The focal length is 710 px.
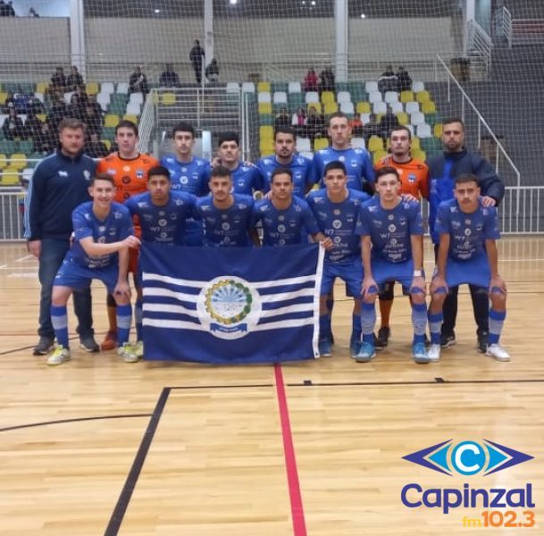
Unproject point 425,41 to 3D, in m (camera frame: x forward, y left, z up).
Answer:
(18.38, -3.99, 5.88)

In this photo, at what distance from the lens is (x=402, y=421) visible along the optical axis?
3824 mm

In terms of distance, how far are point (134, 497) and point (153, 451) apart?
0.50 m

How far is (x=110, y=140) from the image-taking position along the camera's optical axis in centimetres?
1519

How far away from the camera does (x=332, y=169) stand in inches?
200

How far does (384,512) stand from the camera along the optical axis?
2.80 metres

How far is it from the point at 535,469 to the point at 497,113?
1555 cm

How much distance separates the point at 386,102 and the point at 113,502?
15081 mm

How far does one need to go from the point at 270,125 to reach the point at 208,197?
36.0ft

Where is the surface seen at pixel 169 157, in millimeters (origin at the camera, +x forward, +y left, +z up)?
(5801, 843, 905)

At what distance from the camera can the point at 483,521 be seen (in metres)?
2.71

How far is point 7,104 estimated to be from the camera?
16.4 m

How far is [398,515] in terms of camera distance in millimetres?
2771

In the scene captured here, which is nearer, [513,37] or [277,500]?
[277,500]

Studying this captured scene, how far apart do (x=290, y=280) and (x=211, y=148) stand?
10.1 m

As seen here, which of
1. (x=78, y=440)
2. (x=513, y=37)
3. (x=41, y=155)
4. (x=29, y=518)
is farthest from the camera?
(x=513, y=37)

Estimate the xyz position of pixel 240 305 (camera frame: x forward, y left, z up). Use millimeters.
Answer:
(5035, 223, -270)

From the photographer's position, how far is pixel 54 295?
519 centimetres

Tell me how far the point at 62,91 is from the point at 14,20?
12.5 ft

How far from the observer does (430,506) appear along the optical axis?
9.29 feet

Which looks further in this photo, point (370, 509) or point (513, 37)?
point (513, 37)

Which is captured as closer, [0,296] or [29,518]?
[29,518]

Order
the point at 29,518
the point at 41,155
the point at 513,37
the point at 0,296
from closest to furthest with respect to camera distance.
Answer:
1. the point at 29,518
2. the point at 0,296
3. the point at 41,155
4. the point at 513,37
